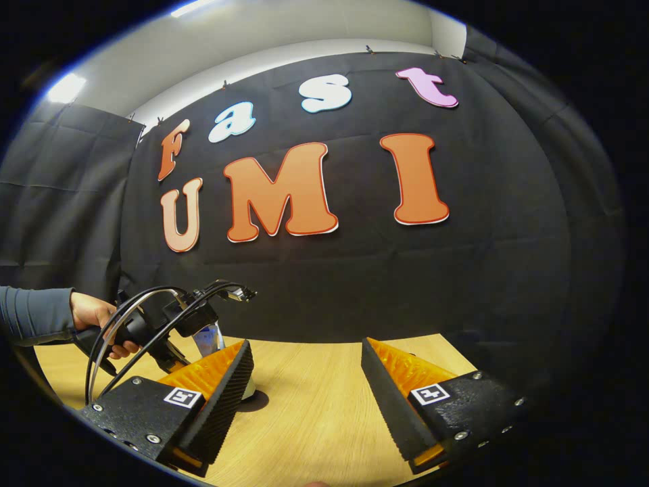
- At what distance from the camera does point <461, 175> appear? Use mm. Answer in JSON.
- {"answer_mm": 495}
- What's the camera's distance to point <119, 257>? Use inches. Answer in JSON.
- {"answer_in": 29}
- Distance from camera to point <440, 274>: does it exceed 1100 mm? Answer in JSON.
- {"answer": false}
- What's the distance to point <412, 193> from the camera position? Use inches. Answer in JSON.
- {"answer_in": 21}
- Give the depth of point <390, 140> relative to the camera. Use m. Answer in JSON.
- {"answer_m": 0.54}
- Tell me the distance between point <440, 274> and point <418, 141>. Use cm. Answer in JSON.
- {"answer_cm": 43}
